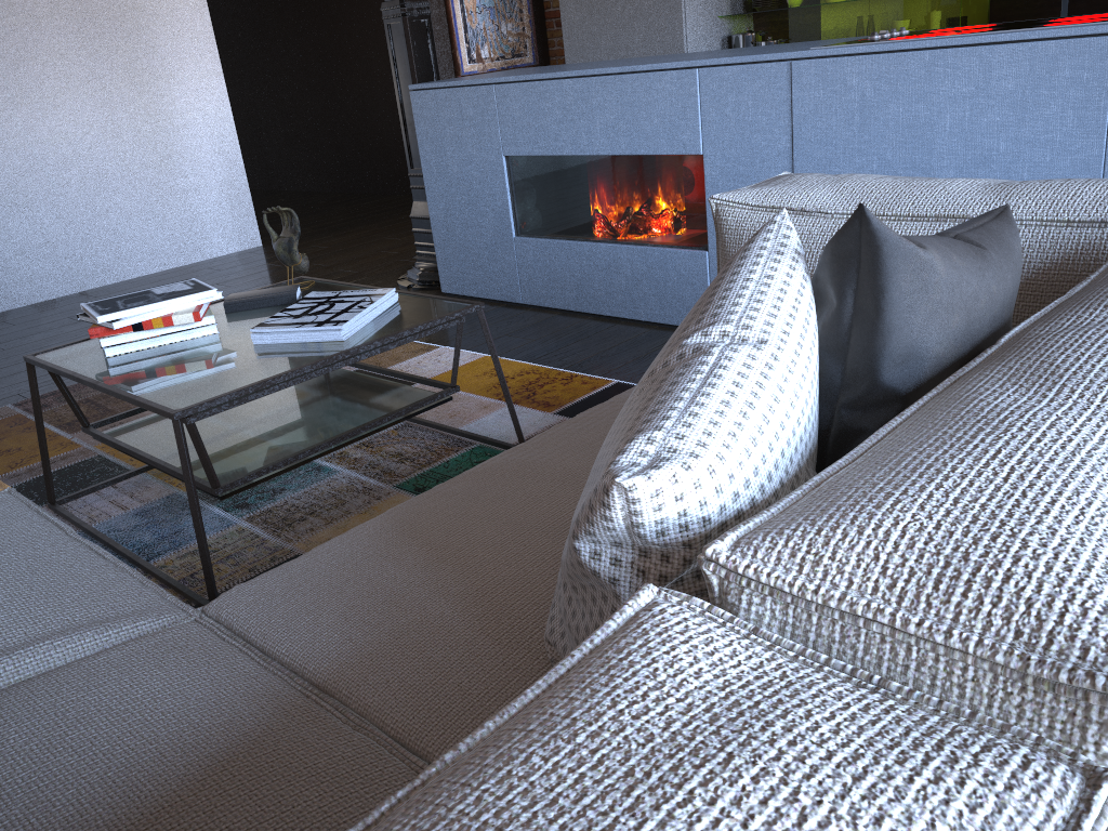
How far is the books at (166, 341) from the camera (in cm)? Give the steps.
Edge pixels: (105, 353), (216, 327)
Actual size ~ 26.9 cm
Size in the image = sqrt((216 - 105)**2 + (353 - 327)**2) = 114 px
Focal length ~ 960 px
Distance = focal length * actual size / size in the image = 960 * 26.9 / 114 = 226.5 cm
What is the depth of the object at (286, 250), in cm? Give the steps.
Edge pixels: (275, 207), (300, 275)
Actual size ~ 19.2 cm
Size in the image = sqrt((300 - 275)**2 + (275 - 207)**2) = 72 px
Distance = focal length * actual size / size in the image = 960 * 19.2 / 72 = 256.0 cm
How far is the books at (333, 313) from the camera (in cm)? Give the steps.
Edge pixels: (251, 337), (397, 293)
Actual size ~ 34.9 cm
Size in the image = sqrt((397 - 251)**2 + (337 - 293)**2) = 152 px
Distance = focal length * actual size / size in the image = 960 * 34.9 / 152 = 220.4 cm
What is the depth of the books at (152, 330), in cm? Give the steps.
Edge pixels: (92, 337), (209, 314)
Actual size ~ 27.9 cm
Size in the image = sqrt((209 - 92)**2 + (337 - 314)**2) = 119 px
Distance = focal length * actual size / size in the image = 960 * 27.9 / 119 = 225.1 cm
